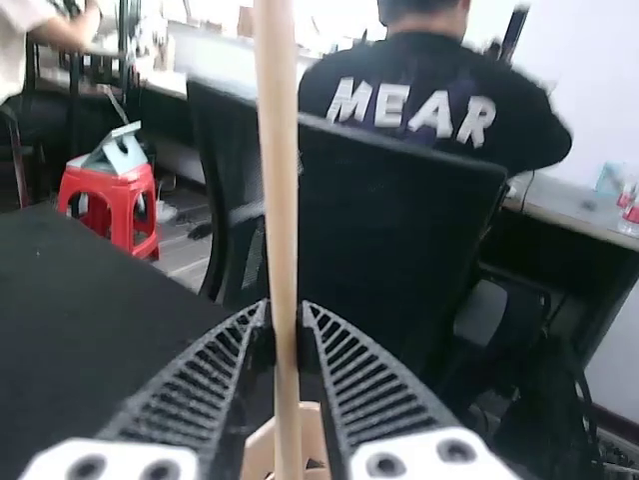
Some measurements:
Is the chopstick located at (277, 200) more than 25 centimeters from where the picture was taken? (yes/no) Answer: no
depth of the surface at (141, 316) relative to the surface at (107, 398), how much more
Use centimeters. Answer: 9.1 centimeters
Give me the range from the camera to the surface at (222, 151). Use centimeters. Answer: 64.0 centimeters
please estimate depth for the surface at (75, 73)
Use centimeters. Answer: 142.0 centimeters
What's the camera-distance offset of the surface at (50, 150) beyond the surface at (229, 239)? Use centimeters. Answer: 79.0 centimeters
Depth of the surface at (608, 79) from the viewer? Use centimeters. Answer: 127.2 centimeters
